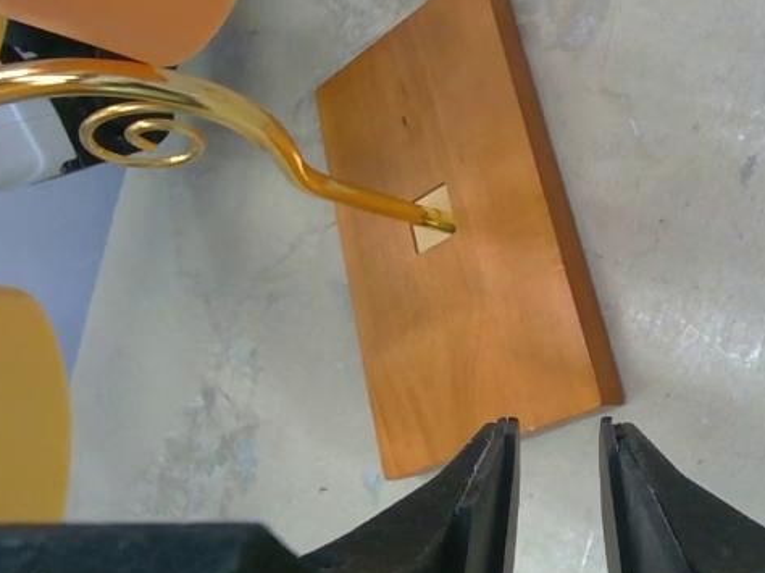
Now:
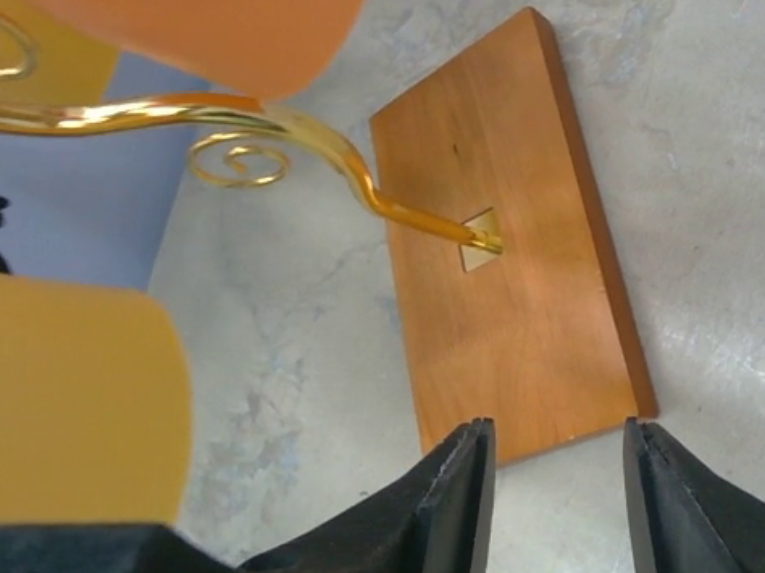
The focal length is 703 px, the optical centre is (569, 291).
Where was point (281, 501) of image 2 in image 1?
[239, 498]
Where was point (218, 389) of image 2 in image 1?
[172, 383]
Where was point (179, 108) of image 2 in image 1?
[66, 77]
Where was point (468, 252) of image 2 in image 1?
[421, 232]
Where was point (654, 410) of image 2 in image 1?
[619, 397]
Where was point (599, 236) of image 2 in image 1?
[557, 211]
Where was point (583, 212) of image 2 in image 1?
[539, 185]
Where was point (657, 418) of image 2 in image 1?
[623, 406]
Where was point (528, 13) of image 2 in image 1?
out of view
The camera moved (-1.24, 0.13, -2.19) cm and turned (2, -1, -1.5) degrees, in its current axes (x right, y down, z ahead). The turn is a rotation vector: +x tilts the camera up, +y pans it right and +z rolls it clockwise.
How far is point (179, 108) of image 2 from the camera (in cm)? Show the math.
Same point in image 1: (66, 77)
Lens distortion: too large to triangulate
Depth: about 20.9 cm
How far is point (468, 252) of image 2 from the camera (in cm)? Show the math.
Same point in image 1: (421, 232)
Lens distortion: small
Corrected for the turn = (421, 232) rotated by (-2, 1, 1.5) degrees = (435, 253)
Disparity in x = 435 - 468 = -33 px
Pixels from centre = 435 - 569 = -134 px
Depth = (focal length * move right - pixels from centre * move ahead) / disparity = (703 * (-1.24) - (-134) * (-2.19)) / (-33) = (-871.72 - 293.46) / (-33) = -1165.18 / (-33) = 35.3 cm
